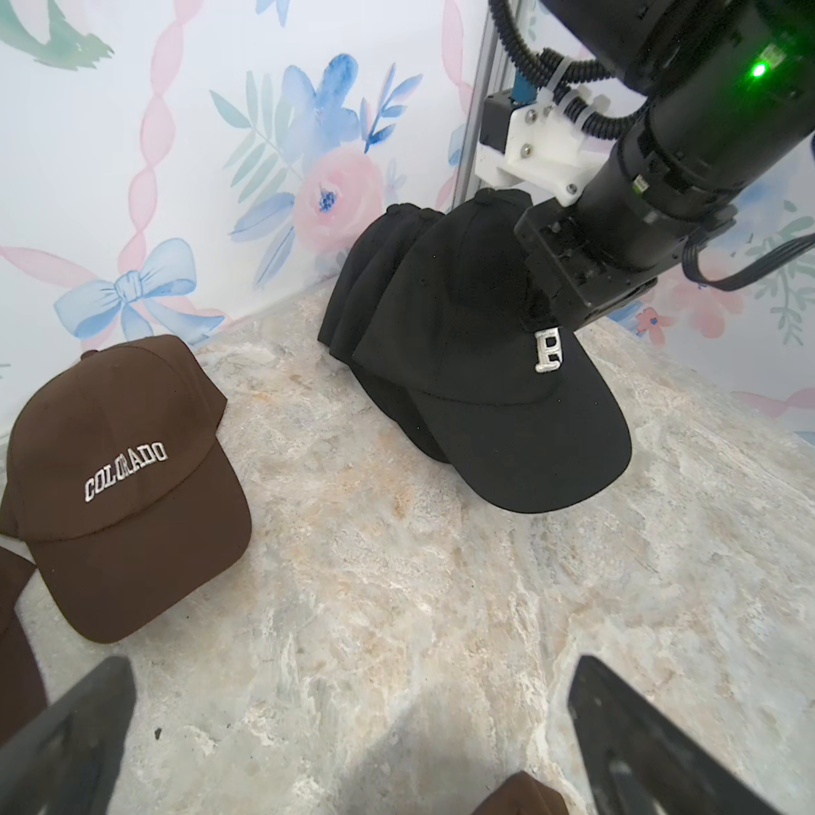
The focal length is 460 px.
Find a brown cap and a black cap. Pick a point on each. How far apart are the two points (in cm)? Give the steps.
Brown cap: at (125, 504), depth: about 35.1 cm
Black cap: at (464, 337), depth: about 37.7 cm
Difference across the image: about 29.5 cm
Depth difference = 37.7 - 35.1 = 2.6 cm
Total distance = sqrt(difference across the image^2 + depth difference^2) = sqrt(29.5^2 + 2.6^2) = 29.6 cm
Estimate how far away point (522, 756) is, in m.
0.303
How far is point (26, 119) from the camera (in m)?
0.345
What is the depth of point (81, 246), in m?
0.419
